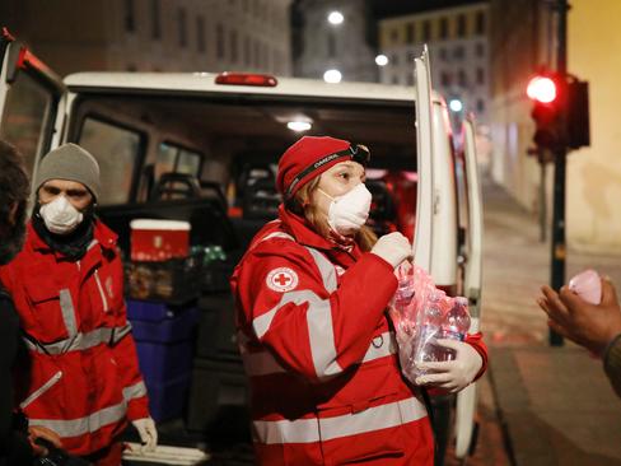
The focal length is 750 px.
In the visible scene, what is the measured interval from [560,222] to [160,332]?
547 centimetres

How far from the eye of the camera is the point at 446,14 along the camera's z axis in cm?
6780

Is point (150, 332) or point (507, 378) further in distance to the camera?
point (507, 378)

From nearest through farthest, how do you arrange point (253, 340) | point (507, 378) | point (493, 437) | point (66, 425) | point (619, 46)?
point (253, 340)
point (66, 425)
point (493, 437)
point (507, 378)
point (619, 46)

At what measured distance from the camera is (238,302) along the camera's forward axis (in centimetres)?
209

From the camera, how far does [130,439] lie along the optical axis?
141 inches

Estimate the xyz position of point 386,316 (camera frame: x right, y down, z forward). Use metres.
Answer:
(0.22, 0.24, 2.14)

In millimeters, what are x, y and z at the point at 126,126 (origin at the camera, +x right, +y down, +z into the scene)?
(-1283, -743, 5308)

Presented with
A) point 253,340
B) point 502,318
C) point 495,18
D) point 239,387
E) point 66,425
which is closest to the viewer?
point 253,340

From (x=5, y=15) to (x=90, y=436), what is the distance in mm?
30649

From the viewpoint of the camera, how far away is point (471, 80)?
229ft

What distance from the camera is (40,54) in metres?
29.6

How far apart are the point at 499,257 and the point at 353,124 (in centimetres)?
1181

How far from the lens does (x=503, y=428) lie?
17.1 feet

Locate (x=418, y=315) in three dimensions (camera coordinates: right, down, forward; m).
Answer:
(0.31, 0.24, 2.17)

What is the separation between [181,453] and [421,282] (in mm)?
1747

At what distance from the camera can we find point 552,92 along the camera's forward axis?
787cm

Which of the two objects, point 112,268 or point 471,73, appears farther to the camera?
point 471,73

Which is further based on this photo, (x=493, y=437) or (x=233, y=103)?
(x=493, y=437)

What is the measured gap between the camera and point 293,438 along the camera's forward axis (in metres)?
2.04

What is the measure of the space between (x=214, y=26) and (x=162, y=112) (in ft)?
121

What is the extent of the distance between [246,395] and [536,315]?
7.03 meters

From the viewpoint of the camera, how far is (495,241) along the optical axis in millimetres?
18849
